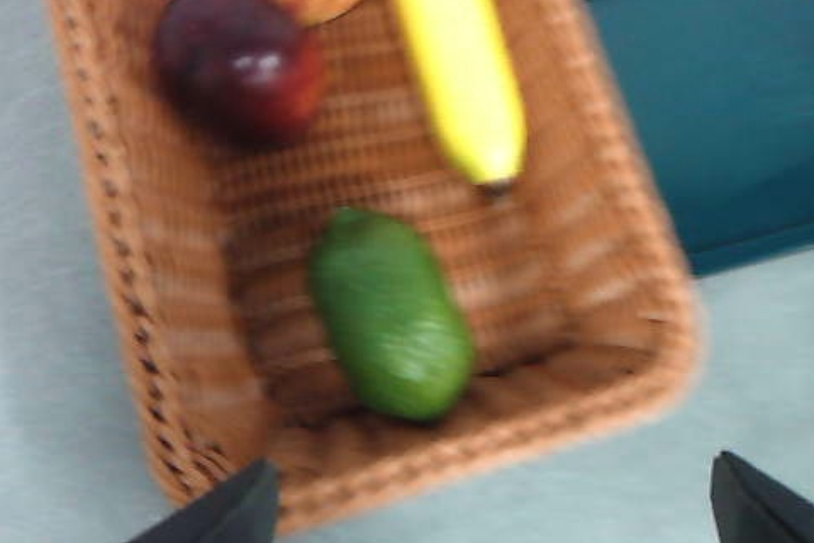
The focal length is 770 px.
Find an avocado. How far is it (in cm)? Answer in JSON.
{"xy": [390, 314], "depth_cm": 26.6}
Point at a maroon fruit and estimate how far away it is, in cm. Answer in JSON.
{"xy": [239, 60], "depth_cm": 27.6}
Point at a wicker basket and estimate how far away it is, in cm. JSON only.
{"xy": [129, 307], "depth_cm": 25.5}
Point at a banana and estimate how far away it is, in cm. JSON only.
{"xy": [450, 39], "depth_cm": 30.8}
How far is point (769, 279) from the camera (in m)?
0.36
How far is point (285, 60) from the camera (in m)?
0.28
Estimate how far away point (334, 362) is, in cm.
31.2
